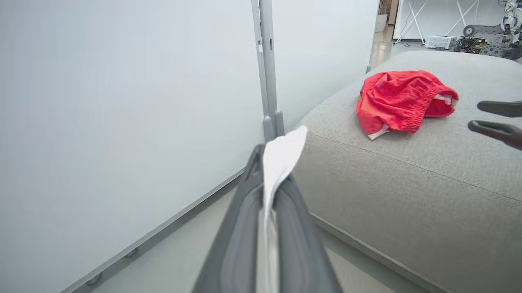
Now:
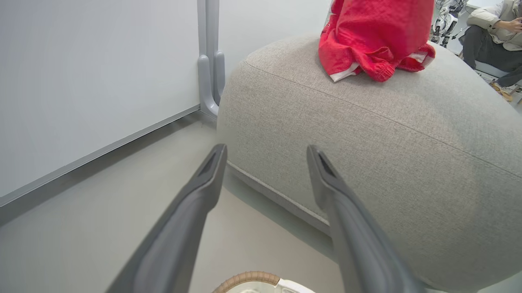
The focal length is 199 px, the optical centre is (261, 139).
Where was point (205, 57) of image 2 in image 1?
[268, 117]
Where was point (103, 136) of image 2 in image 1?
[203, 186]
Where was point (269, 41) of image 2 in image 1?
[318, 89]
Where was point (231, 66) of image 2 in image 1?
[288, 117]
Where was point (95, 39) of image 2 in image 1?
[200, 125]
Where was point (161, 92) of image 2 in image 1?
[238, 149]
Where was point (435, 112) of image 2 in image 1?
[464, 158]
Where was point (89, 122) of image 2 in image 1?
[196, 178]
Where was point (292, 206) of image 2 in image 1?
[353, 241]
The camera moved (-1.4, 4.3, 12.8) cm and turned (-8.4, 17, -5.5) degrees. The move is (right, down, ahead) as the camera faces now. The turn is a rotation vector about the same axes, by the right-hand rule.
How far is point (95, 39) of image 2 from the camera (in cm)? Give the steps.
Match in image 1: (200, 125)
Lens distortion: too large to triangulate
Estimated depth ≈ 35.6 cm
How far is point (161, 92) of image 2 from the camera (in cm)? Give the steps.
Match in image 1: (238, 149)
Lens distortion: small
Without the rotation = (238, 149) rotated by (8.4, -17, 5.5) degrees = (174, 114)
Disparity in y = 114 − 92 = 22 px
Pixels from centre = 114 − 139 = -25 px
Depth = (focal length × move down − pixels from centre × move ahead) ÷ disparity = (199 × 4.3 − (-25) × 12.8) ÷ 22 = (855.7 − (-320)) ÷ 22 = 1175.7 ÷ 22 = 53.4 cm
